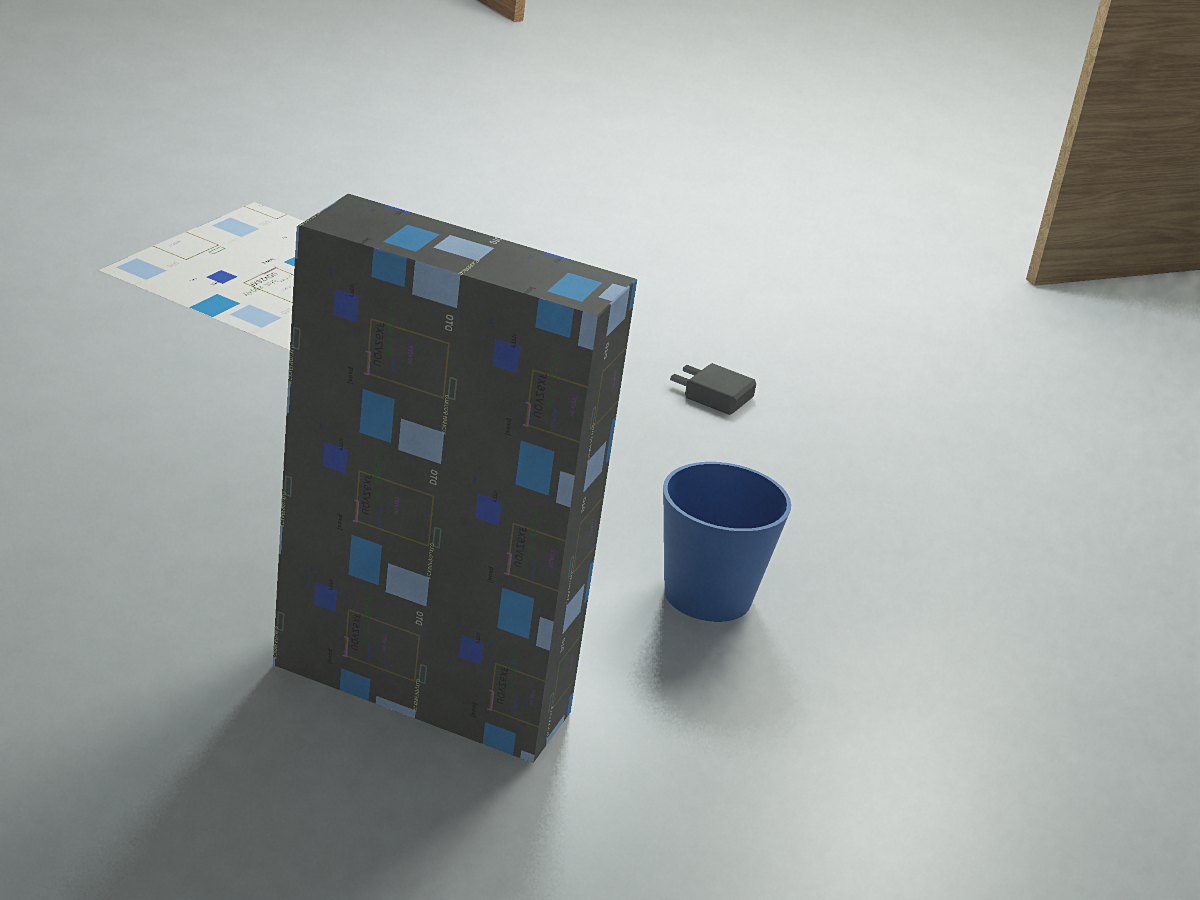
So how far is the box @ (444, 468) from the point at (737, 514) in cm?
32 cm

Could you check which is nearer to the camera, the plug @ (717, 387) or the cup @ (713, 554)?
the cup

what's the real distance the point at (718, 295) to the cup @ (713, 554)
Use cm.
54 cm

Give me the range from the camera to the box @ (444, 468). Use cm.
109 cm

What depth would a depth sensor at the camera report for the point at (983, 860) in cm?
113 cm

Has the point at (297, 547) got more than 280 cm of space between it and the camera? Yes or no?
no

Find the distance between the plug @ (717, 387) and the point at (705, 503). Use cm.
25 cm

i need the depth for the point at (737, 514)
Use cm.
134 cm

